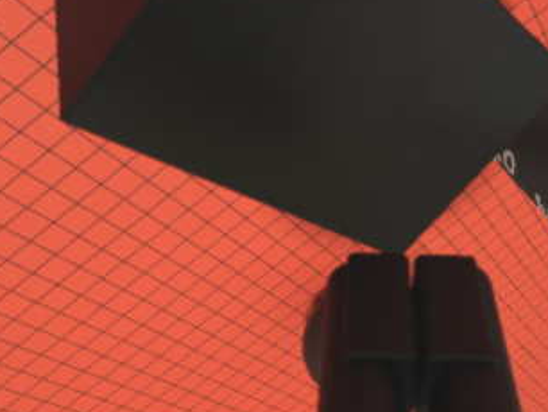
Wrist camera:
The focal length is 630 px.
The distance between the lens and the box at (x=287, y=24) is 10.7 cm.
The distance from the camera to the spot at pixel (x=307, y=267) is 25.1 cm.
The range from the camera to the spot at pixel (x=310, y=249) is 24.5 cm.
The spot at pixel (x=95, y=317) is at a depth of 23.5 cm.
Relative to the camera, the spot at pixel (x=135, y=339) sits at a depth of 24.8 cm.
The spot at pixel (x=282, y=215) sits 22.9 cm from the camera.
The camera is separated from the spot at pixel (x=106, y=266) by 22.0 cm.
